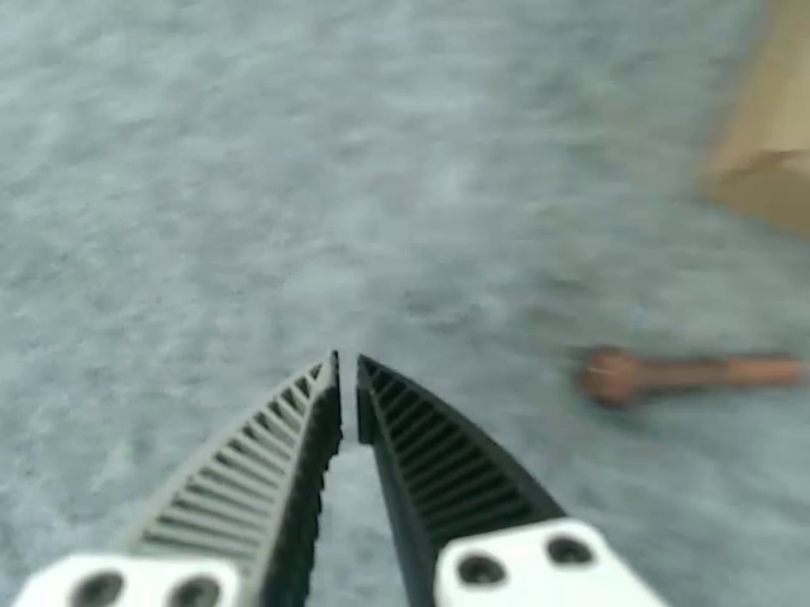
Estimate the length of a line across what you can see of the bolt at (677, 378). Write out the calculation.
Actual size ≈ 6.9 cm
Opposite edges: (577, 374), (797, 384)
Apparent size = √((797 - 577)² + (384 - 374)²) = 220 px
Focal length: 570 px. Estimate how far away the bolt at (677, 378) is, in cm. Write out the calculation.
Distance from the camera = focal length · actual size / apparent size = 570 · 6.9 / 220 = 17.9 cm
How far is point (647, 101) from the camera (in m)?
0.185
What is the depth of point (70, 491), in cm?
17.4
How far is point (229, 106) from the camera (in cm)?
18.3
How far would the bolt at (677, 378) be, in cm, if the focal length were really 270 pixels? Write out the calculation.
Distance from the camera = focal length · actual size / apparent size = 270 · 6.9 / 220 = 8.5 cm
